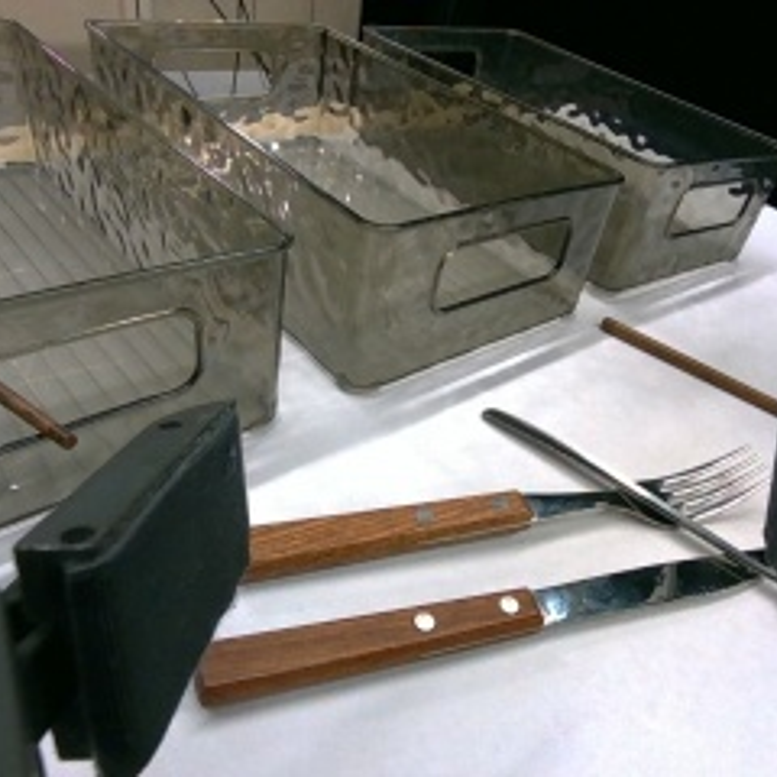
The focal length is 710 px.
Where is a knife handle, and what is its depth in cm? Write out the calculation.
Location: (273, 662)
Opposite edges: (363, 617), (372, 671)
Apparent size = sqrt((372 - 363)^2 + (671 - 617)^2) = 55 px
Physical size: about 1.5 cm
Depth = focal length * physical size / apparent size = 710 * 1.5 / 55 = 19.4 cm
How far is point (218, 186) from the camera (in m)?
0.247
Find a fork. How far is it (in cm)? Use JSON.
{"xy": [331, 542], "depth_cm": 21.7}
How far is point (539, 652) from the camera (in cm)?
21.0
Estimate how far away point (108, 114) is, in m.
0.295
